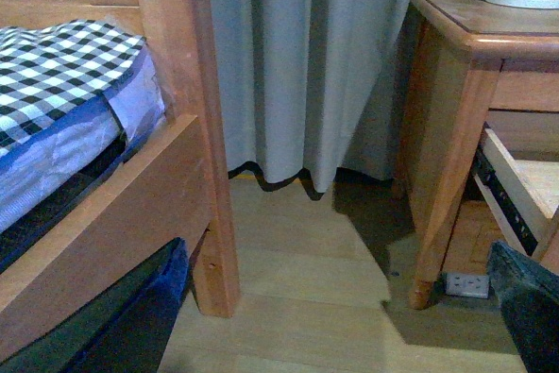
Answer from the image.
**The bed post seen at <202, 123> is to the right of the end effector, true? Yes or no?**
no

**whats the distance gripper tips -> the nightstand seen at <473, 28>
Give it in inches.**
16.5

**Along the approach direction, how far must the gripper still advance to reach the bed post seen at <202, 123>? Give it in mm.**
352

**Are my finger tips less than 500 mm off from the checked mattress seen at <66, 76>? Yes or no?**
yes

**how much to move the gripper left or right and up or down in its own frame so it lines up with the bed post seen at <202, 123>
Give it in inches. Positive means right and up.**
[-5.1, -4.1]

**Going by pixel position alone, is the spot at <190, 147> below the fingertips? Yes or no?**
no

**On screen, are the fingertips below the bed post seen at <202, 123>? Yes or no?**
yes

